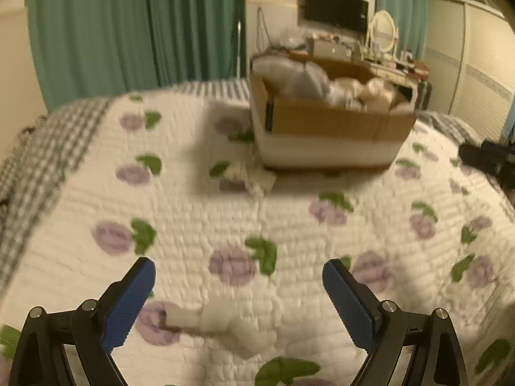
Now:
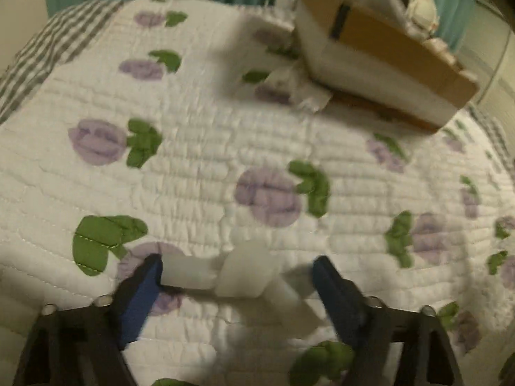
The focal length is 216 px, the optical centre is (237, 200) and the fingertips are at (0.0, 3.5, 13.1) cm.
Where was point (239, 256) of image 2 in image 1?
[211, 305]
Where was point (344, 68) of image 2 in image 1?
[282, 152]
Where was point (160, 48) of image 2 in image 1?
[144, 151]
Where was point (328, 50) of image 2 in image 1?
[266, 141]
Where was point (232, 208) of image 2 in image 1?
[207, 276]
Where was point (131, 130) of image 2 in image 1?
[134, 228]
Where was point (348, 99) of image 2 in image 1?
[294, 171]
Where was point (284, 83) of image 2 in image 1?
[237, 176]
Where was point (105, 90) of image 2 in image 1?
[109, 196]
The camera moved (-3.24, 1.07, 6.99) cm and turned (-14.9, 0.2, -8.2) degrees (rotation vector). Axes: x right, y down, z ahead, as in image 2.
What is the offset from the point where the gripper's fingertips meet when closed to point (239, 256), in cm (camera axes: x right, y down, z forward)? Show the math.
Same point in image 1: (211, 305)
Lens distortion: too large to triangulate
Depth by eye ≈ 10.3 cm
Right of the camera = (x - centre x) · depth / focal length = (239 - 237) · 10.3 / 216 = 0.1 cm
Down from the camera = (y - centre y) · depth / focal length = (256 - 200) · 10.3 / 216 = 2.7 cm
Offset = (right, down, depth) - fingertips = (0.1, 2.7, 10.3) - (0.0, 3.5, 13.1) = (0.1, -0.8, -2.8) cm
Between the fingers? maybe
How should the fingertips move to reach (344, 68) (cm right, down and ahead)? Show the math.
Same point in image 1: (282, 152)
Lens distortion: too large to triangulate
Depth by eye ≈ 14.9 cm
Right of the camera ≈ 9.5 cm
Down from the camera ≈ -11.7 cm
Offset = (right, down, depth) - fingertips = (9.5, -11.7, 14.9) - (0.0, 3.5, 13.1) = (9.5, -15.2, 1.8) cm
Between the fingers? no
